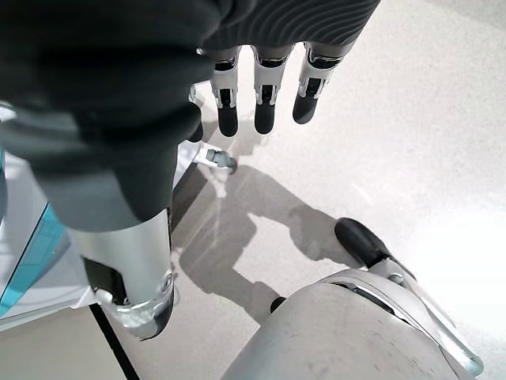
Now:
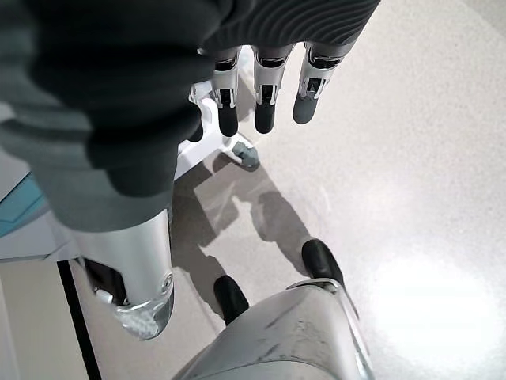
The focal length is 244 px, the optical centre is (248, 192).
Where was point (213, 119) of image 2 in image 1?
hidden
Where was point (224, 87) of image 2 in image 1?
on the gripper
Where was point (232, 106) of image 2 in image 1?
on the gripper
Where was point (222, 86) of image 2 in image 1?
on the gripper
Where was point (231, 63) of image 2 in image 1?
on the gripper
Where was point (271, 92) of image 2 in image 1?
on the gripper
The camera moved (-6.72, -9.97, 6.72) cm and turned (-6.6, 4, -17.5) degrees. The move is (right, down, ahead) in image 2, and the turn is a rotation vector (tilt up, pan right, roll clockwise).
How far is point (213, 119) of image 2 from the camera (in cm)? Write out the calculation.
Match in image 1: hidden, so can't triangulate
Depth by eye ~ 50.0 cm
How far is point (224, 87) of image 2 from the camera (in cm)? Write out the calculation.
Match in image 1: it moves with the camera, so can't triangulate
Depth by eye ~ 12.1 cm
